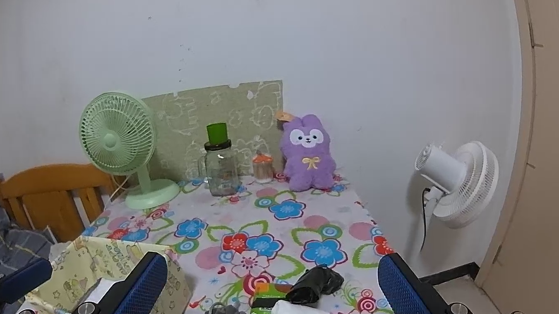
Let's figure out how wide the purple plush is. (in millimetres) Number only. Answer: 121
Tell me the distance between the camera and the white fan. (in millimetres) Number only. Answer: 607
Which is further into the scene, the yellow cartoon box at (x=88, y=260) or the purple plush? Answer: purple plush
